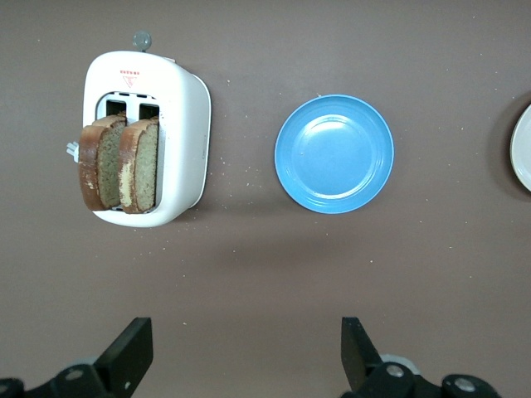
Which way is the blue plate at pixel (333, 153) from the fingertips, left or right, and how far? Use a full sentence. The lateral shift required before the jaws line up with the blue plate at pixel (333, 153) is 12.2 cm right.
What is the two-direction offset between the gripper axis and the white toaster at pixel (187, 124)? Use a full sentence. To line the gripper up with the white toaster at pixel (187, 124) in its own frame, it should move 9.4 cm left and 14.0 cm up.
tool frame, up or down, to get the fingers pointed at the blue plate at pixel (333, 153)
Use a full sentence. To aim directly at the blue plate at pixel (333, 153), the end effector must shift, in its own frame, up.
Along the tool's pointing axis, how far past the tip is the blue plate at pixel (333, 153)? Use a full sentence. For the fingertips to be even with the blue plate at pixel (333, 153), the arm must advance 40.0 cm.
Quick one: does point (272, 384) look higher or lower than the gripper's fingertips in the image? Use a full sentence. Point (272, 384) is lower in the image.
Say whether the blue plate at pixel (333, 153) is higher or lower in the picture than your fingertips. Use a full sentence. In the picture, the blue plate at pixel (333, 153) appears higher than the fingertips.
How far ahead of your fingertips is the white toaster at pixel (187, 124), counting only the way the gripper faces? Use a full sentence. The white toaster at pixel (187, 124) lies ahead of the gripper tips, along the gripper axis, by 26.0 cm.
